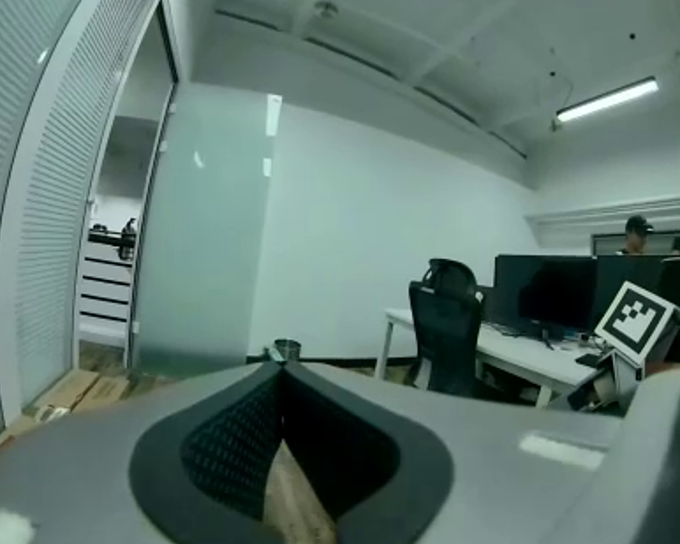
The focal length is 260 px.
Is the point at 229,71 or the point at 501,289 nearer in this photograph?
the point at 501,289

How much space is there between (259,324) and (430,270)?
1502 millimetres

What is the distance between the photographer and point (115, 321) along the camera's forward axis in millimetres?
1867

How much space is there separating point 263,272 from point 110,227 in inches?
62.35

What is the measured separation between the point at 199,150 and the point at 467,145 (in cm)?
345.4

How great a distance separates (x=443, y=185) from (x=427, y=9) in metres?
1.918

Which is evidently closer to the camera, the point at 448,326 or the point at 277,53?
the point at 448,326

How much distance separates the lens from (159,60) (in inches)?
62.22

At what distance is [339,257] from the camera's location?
8.167 ft

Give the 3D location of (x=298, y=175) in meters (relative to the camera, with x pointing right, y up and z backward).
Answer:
(-0.357, 0.877, -2.261)

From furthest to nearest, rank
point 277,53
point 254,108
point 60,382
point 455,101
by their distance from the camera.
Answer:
1. point 455,101
2. point 277,53
3. point 254,108
4. point 60,382

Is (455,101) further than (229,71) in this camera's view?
Yes

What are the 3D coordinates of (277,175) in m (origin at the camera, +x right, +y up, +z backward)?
(-0.534, 0.854, -2.171)

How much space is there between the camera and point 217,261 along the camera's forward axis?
1.847 metres

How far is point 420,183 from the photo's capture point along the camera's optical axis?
2.890 m

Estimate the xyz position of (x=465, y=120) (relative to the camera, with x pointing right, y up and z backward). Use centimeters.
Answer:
(192.2, 210.8, -341.1)

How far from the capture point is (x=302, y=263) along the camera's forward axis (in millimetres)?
2329

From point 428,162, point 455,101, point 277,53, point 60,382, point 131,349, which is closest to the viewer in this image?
point 60,382

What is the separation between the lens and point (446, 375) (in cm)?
126.1

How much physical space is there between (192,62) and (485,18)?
9.085 ft

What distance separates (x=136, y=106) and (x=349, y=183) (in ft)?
7.435

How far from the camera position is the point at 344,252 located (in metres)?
2.508

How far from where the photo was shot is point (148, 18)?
713 millimetres
